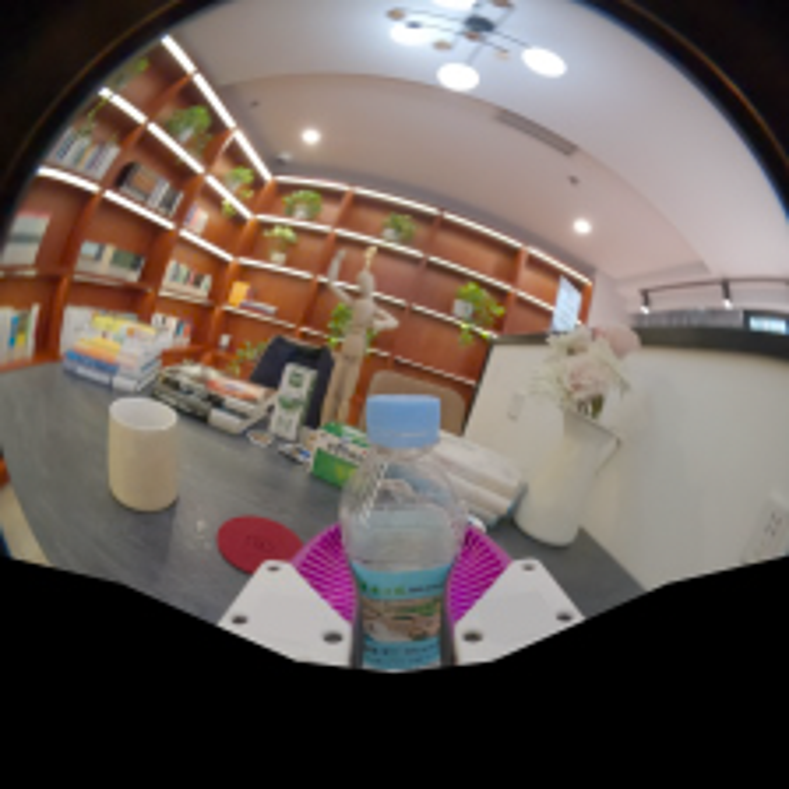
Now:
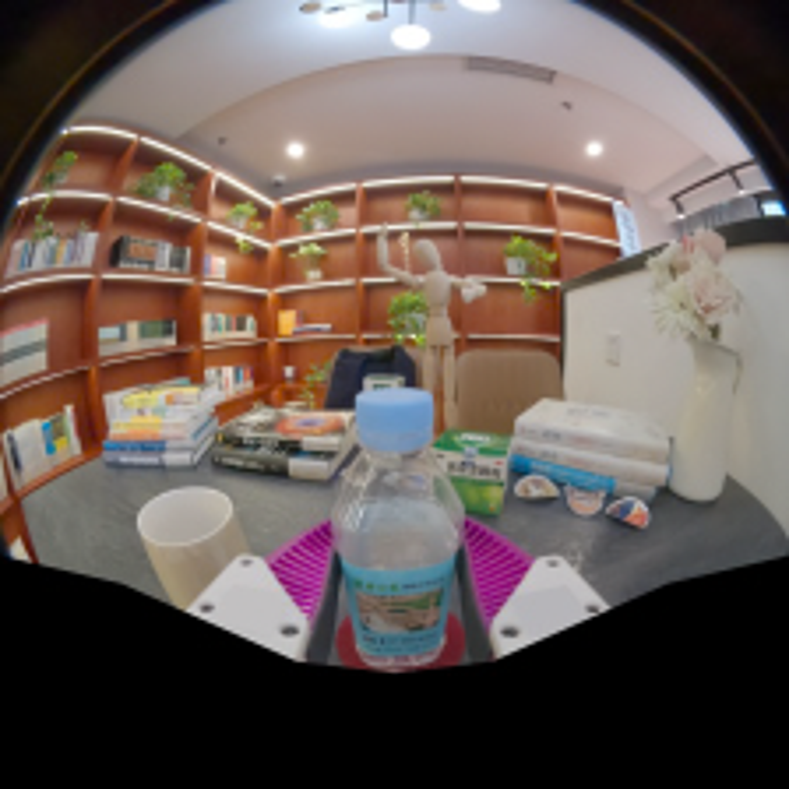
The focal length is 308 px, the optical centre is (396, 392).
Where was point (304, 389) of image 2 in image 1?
[233, 361]
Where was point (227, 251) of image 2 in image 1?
[211, 209]
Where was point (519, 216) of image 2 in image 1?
[484, 265]
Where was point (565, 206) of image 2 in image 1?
[531, 268]
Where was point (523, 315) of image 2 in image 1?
[453, 354]
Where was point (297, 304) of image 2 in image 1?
[253, 280]
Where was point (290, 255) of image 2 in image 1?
[264, 232]
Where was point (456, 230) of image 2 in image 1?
[420, 260]
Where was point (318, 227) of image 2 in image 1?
[299, 214]
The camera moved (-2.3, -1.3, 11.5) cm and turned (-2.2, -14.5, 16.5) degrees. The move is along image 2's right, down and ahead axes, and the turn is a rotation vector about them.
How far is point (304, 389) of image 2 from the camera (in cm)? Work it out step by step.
Same point in image 1: (233, 361)
Lens distortion: too large to triangulate
Depth ~ 261.7 cm
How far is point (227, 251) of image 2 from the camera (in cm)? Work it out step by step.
Same point in image 1: (211, 209)
Lens distortion: too large to triangulate
Depth ~ 206.5 cm
